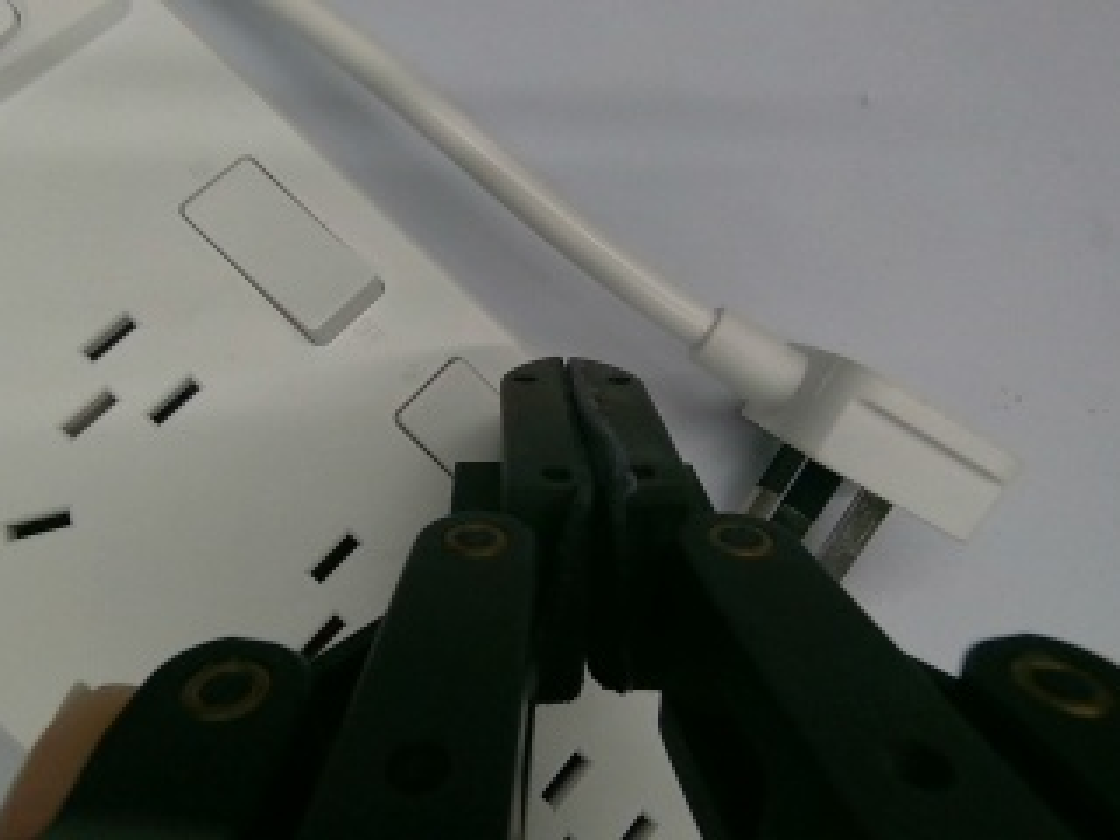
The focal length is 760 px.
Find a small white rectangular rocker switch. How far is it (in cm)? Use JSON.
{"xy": [446, 411], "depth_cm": 11.2}
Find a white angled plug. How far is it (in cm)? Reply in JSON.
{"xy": [876, 460], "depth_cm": 11.6}
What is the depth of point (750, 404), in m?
0.134
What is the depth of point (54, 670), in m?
0.096
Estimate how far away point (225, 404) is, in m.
0.107
